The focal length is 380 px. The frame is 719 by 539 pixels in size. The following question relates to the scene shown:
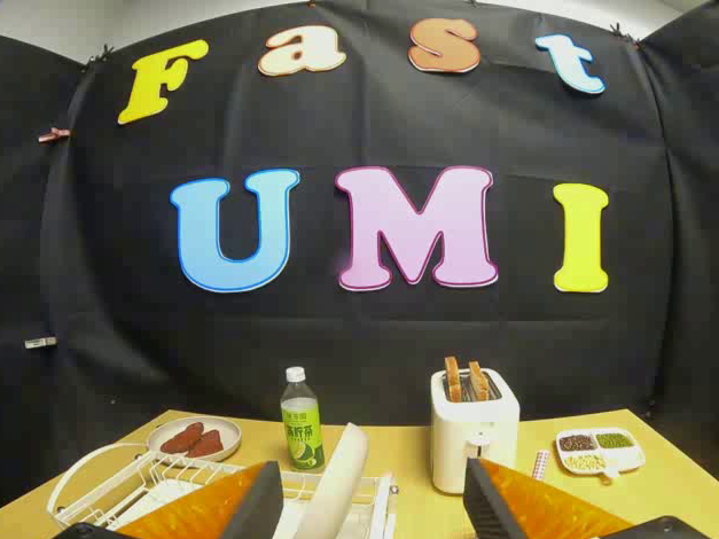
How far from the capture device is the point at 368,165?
79.4 centimetres

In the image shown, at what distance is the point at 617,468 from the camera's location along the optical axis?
1.329 ft

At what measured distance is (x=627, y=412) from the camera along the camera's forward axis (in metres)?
0.63

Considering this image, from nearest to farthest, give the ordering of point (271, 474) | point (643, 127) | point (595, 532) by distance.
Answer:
point (595, 532), point (271, 474), point (643, 127)

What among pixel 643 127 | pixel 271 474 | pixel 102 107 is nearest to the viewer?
pixel 271 474

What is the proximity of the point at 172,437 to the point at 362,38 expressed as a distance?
3.764ft

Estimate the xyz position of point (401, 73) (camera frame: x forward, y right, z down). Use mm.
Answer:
(795, 93, -551)

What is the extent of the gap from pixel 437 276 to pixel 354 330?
220mm

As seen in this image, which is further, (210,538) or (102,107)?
(102,107)

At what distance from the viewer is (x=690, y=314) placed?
0.69m

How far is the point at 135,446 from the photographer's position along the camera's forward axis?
582 mm

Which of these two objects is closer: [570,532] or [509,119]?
[570,532]

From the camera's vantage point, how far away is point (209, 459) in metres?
0.53

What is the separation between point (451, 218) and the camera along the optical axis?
784 mm

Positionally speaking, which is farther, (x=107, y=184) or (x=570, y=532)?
(x=107, y=184)

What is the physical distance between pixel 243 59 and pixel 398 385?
3.360 feet

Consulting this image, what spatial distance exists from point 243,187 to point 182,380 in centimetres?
54.2

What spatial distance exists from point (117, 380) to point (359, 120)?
0.96 meters

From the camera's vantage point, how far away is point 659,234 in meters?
0.76

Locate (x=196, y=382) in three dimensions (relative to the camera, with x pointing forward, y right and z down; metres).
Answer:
(0.808, -0.398, 0.299)

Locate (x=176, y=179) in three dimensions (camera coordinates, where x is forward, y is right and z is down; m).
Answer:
(0.813, -0.442, -0.262)

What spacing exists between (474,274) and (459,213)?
15.4cm

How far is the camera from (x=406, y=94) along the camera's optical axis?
2.603 feet
